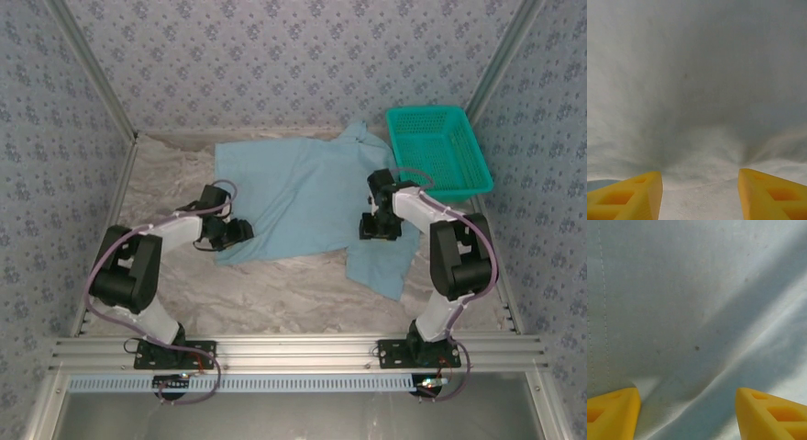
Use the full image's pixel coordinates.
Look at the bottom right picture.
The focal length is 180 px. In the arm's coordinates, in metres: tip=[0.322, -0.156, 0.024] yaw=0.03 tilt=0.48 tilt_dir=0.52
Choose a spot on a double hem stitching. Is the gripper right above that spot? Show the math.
Double hem stitching: at (588, 311)
Where the gripper would land: (680, 390)
Error right in the picture ≈ -0.041 m
Error up in the picture ≈ 0.046 m
Picture right, in the arm's axes = (cos(yaw), sin(yaw)) = (cos(0.03), sin(0.03)) = (1.000, 0.030)
Picture up, in the arm's axes = (-sin(yaw), cos(yaw)) = (-0.030, 1.000)
Move = error right × picture right + error up × picture up = -0.041 × (1.000, 0.030) + 0.046 × (-0.030, 1.000) = (-0.042, 0.045) m
Target = tip + move = (0.322, -0.156) + (-0.042, 0.045) = (0.280, -0.111) m
Distance to move = √((-0.042)² + 0.045²) = 0.062 m
Lined up (within 0.02 m)? 0.062 ≥ 0.02, so no
